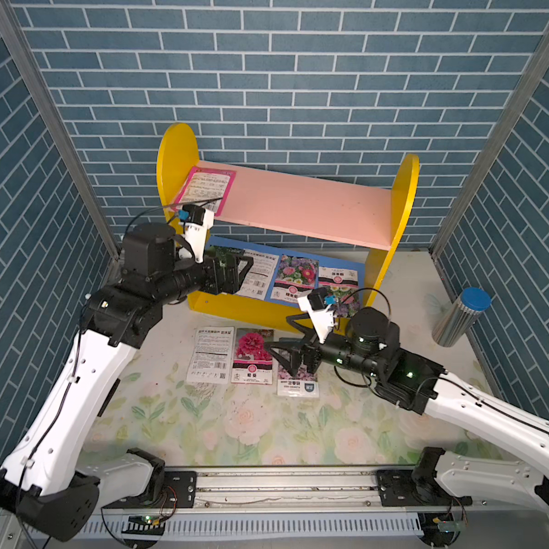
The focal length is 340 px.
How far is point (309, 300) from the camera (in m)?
0.585
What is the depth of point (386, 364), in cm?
52.3
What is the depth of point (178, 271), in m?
0.530
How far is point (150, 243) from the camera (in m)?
0.442
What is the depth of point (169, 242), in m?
0.467
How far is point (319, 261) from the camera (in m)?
1.008
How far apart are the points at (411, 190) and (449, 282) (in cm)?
73.1
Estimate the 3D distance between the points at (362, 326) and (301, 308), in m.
0.115
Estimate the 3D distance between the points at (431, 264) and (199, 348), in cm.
86.6
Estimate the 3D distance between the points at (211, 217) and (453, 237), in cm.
97.4
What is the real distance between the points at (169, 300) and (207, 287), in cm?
7.7
